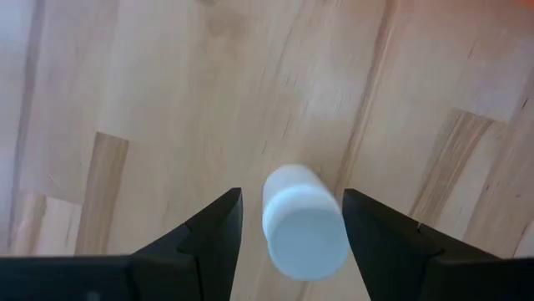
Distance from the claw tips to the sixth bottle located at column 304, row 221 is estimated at 0.011 meters.
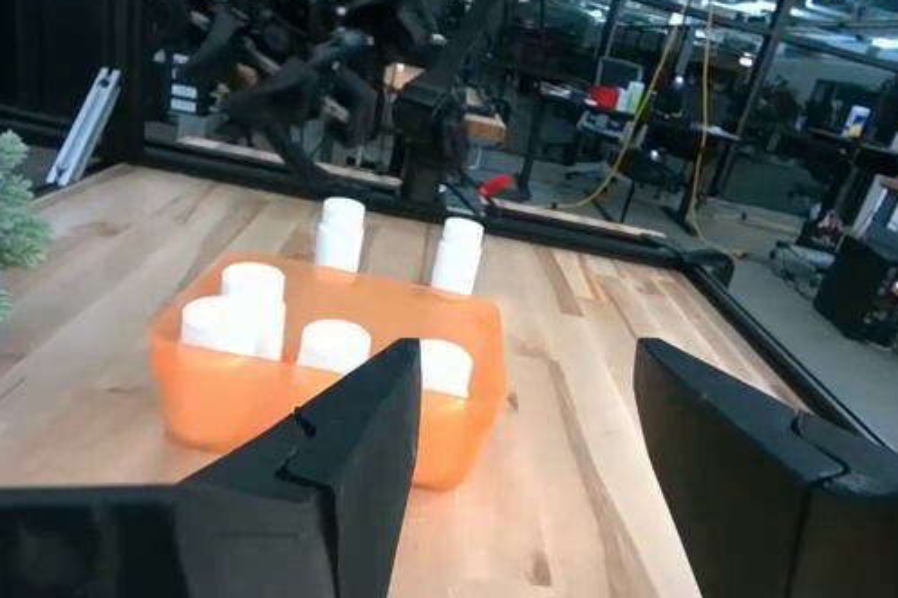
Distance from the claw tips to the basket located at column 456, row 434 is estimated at 0.210 meters.
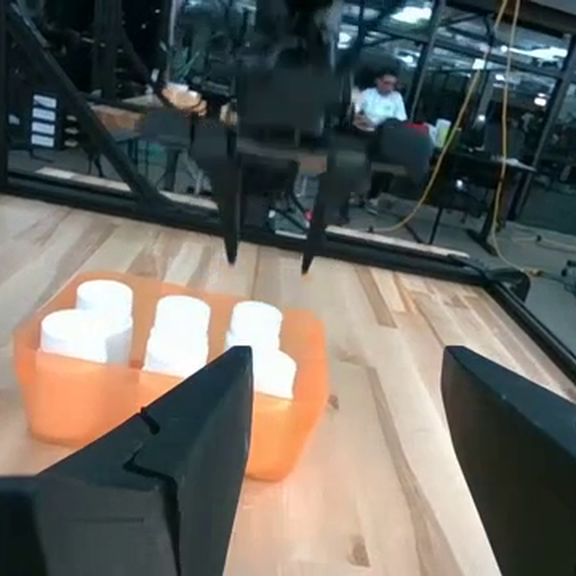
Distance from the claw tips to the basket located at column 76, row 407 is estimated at 0.242 meters.
